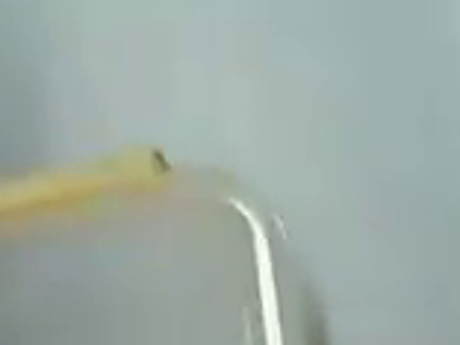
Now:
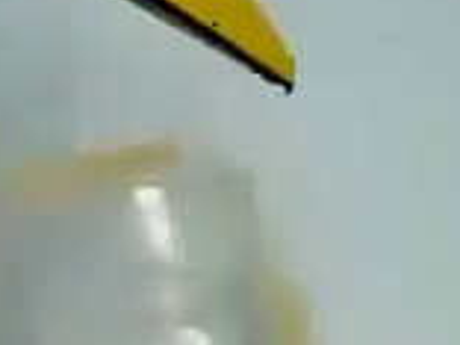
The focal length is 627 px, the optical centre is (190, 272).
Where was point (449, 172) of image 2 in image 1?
out of view
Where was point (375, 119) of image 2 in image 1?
out of view
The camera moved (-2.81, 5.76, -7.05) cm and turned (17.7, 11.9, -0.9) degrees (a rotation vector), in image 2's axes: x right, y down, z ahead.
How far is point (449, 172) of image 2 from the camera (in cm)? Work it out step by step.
Match in image 1: out of view, so can't triangulate
Depth: about 28.3 cm
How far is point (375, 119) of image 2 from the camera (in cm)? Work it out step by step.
Match in image 1: out of view, so can't triangulate
Depth: about 30.1 cm
